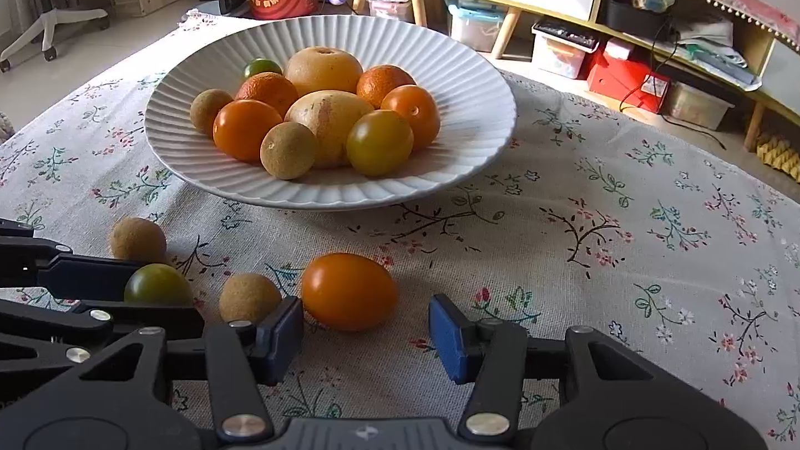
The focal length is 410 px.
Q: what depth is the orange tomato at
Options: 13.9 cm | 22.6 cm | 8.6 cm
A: 13.9 cm
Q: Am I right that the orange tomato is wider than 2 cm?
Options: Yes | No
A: Yes
